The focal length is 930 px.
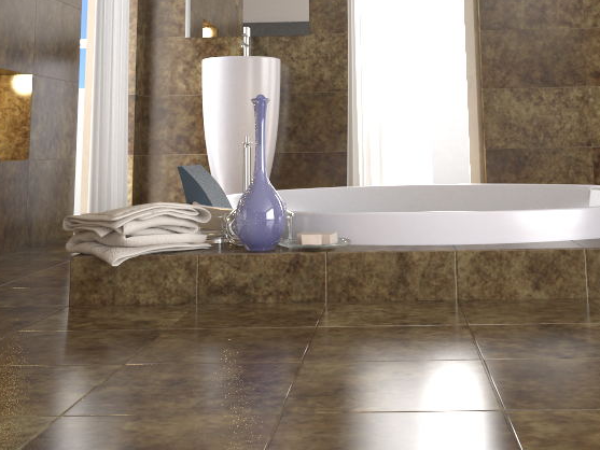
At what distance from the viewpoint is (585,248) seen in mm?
2460

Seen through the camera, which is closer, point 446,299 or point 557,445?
point 557,445

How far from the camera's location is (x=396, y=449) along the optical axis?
1341 mm

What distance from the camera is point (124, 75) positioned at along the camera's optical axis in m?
5.19

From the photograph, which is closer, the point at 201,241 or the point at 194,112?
the point at 201,241

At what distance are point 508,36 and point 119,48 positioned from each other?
2.31 metres

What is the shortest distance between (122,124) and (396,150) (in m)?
1.60

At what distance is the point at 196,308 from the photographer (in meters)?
2.49

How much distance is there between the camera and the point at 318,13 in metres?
5.63

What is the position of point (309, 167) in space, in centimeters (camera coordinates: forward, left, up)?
(572, -6, 34)

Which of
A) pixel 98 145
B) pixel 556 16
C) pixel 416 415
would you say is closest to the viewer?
pixel 416 415

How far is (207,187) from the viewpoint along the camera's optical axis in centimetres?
353

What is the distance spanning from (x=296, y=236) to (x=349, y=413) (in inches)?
44.1

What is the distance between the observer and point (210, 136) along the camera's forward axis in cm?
539

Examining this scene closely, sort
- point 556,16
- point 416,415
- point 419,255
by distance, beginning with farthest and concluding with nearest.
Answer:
point 556,16, point 419,255, point 416,415

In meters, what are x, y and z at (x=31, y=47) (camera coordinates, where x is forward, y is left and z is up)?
(3.97, 1.14, 0.74)

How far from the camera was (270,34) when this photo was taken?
566 centimetres

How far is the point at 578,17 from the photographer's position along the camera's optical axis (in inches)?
216

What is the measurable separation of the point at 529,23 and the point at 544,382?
4243 mm

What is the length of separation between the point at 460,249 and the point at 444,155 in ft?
19.0

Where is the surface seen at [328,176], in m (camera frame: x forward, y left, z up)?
(5.71, -0.17, 0.29)

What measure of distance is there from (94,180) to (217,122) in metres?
0.87

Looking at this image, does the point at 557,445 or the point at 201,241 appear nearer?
the point at 557,445
